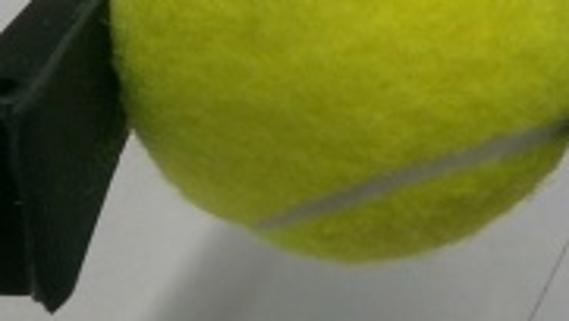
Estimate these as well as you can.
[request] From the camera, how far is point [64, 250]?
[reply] 0.09 m
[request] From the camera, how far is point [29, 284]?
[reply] 0.08 m
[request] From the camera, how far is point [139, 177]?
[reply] 0.18 m
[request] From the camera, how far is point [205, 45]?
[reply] 0.08 m
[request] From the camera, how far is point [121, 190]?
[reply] 0.18 m
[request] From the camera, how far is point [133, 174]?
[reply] 0.18 m
